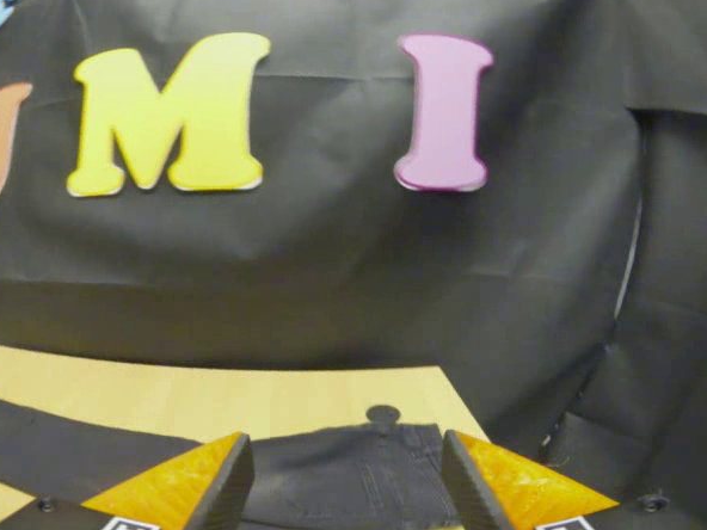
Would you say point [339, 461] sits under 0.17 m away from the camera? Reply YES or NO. NO
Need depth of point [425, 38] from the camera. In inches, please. 21.2 in
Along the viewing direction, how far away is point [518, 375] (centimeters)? 69.8 cm
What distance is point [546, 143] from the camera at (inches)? 24.1 in
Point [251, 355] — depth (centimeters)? 64.8 cm
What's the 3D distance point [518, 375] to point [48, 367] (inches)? 37.4 in
